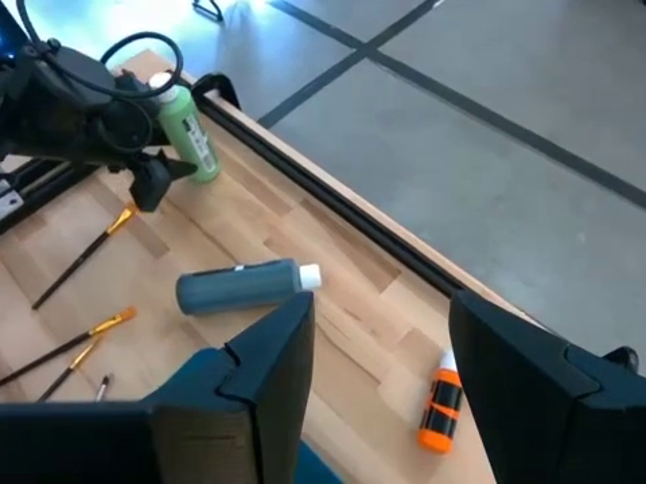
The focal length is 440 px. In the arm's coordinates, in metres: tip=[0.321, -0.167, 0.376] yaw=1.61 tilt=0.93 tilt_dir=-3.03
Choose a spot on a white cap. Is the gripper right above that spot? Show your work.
White cap: at (308, 270)
Going straight down, the gripper lands at: (400, 465)
Gap right in the picture: about -0.093 m
Gap up in the picture: about 0.199 m
Picture right, in the arm's axes = (cos(yaw), sin(yaw)) = (cos(1.61), sin(1.61)) = (-0.039, 0.999)
Picture up, in the arm's axes = (-sin(yaw), cos(yaw)) = (-0.999, -0.039)
Move = gap right * picture right + gap up * picture up = -0.093 * (-0.039, 0.999) + 0.199 * (-0.999, -0.039) = (-0.195, -0.101) m
Target = tip + move = (0.321, -0.167) + (-0.195, -0.101) = (0.126, -0.268) m
Length of the move = sqrt((-0.195)^2 + (-0.101)^2) = 0.220 m
Lined up (within 0.02 m)? 0.220 >= 0.02, so no
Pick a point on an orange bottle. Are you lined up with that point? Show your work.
Orange bottle: at (438, 425)
Going straight down, the gripper lands at: (400, 465)
Gap right in the picture: about 0.038 m
Gap up in the picture: about 0.033 m
Picture right, in the arm's axes = (cos(yaw), sin(yaw)) = (cos(1.61), sin(1.61)) = (-0.039, 0.999)
Picture up, in the arm's axes = (-sin(yaw), cos(yaw)) = (-0.999, -0.039)
Move = gap right * picture right + gap up * picture up = 0.038 * (-0.039, 0.999) + 0.033 * (-0.999, -0.039) = (-0.034, 0.037) m
Target = tip + move = (0.321, -0.167) + (-0.034, 0.037) = (0.287, -0.130) m
Length of the move = sqrt((-0.034)^2 + 0.037^2) = 0.050 m
Lined up (within 0.02 m)? 0.050 >= 0.02, so no
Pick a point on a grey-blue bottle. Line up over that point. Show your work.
Grey-blue bottle: at (242, 287)
Going straight down, the gripper lands at: (400, 465)
Gap right in the picture: about -0.166 m
Gap up in the picture: about 0.176 m
Picture right, in the arm's axes = (cos(yaw), sin(yaw)) = (cos(1.61), sin(1.61)) = (-0.039, 0.999)
Picture up, in the arm's axes = (-sin(yaw), cos(yaw)) = (-0.999, -0.039)
Move = gap right * picture right + gap up * picture up = -0.166 * (-0.039, 0.999) + 0.176 * (-0.999, -0.039) = (-0.169, -0.173) m
Target = tip + move = (0.321, -0.167) + (-0.169, -0.173) = (0.152, -0.340) m
Length of the move = sqrt((-0.169)^2 + (-0.173)^2) = 0.242 m
Lined up before the move (within 0.02 m)? 0.242 >= 0.02, so no
